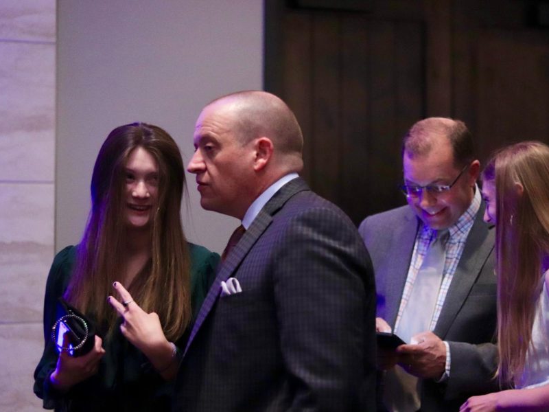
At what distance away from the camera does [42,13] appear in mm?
6423

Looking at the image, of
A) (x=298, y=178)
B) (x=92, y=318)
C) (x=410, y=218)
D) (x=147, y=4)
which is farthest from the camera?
(x=147, y=4)

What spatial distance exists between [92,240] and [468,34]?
12.4 feet

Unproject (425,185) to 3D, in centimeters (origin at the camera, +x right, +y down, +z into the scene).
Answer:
(48, -7, 517)

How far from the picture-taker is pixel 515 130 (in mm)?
8080

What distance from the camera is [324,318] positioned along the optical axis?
3.02 metres

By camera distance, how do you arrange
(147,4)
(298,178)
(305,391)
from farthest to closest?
(147,4)
(298,178)
(305,391)

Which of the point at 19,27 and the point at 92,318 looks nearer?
the point at 92,318

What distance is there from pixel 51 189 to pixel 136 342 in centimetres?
260

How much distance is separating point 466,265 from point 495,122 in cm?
315

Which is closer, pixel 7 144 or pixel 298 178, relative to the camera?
pixel 298 178

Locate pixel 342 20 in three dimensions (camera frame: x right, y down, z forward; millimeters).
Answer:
(320, -879, 7639)

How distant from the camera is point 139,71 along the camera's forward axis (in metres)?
6.84

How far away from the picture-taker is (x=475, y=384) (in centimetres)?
475

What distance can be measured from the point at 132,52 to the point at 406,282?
84.0 inches

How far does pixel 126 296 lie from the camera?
3965 millimetres

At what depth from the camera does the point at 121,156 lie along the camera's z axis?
14.9ft

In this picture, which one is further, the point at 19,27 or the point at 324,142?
the point at 324,142

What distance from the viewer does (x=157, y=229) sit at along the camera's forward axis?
4572 millimetres

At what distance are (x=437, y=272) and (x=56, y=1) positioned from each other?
224cm

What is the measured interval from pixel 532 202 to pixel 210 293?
1.18m

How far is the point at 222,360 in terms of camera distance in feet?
10.7

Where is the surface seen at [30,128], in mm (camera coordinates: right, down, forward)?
(-967, -309, 6403)
